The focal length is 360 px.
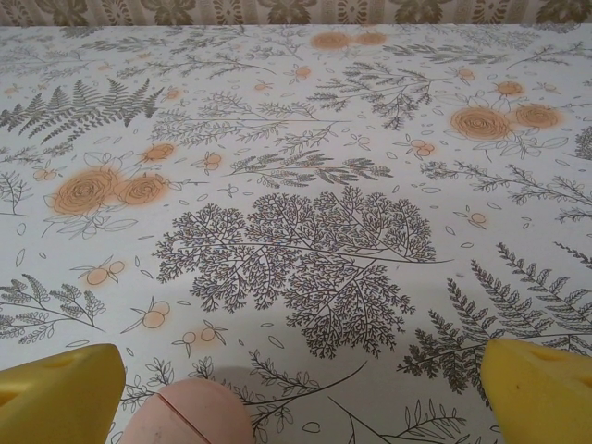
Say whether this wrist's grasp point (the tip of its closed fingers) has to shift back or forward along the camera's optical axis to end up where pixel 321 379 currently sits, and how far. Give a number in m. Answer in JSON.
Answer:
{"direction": "forward", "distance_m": 0.062}

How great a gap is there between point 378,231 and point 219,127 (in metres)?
0.154

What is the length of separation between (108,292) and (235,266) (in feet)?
0.226

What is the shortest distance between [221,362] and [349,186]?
0.417ft

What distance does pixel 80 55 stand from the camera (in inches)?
15.40

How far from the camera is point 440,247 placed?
0.194 m

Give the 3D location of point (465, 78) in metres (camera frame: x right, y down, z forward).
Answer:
(0.140, -0.120, 0.300)

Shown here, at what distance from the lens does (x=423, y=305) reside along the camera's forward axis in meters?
0.173

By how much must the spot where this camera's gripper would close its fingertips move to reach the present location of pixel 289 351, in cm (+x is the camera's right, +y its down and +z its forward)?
(-0.6, 2.3, 7.1)

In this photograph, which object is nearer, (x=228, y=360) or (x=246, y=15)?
(x=228, y=360)

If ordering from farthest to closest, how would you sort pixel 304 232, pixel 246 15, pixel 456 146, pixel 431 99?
pixel 246 15
pixel 431 99
pixel 456 146
pixel 304 232

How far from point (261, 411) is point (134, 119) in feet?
0.830

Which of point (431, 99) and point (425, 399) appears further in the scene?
point (431, 99)

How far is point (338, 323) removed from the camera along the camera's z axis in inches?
6.73

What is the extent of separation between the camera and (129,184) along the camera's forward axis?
24.7 cm

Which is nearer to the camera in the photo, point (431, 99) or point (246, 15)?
point (431, 99)

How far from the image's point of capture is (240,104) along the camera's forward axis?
30.1 cm

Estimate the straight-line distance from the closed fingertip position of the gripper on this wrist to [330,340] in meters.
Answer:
0.076

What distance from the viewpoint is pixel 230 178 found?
9.53 inches

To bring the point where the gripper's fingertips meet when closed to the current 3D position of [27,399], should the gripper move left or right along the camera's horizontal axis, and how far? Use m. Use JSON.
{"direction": "left", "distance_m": 0.051}

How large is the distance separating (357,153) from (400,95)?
0.081m

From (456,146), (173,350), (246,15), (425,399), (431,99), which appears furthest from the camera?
(246,15)

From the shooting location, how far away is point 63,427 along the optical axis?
72 mm

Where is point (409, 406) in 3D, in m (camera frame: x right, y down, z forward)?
(0.045, 0.075, 0.146)

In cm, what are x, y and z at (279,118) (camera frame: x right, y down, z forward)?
(-1.5, -8.0, 28.3)

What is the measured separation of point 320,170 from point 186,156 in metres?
0.099

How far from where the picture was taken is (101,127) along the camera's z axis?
0.970ft
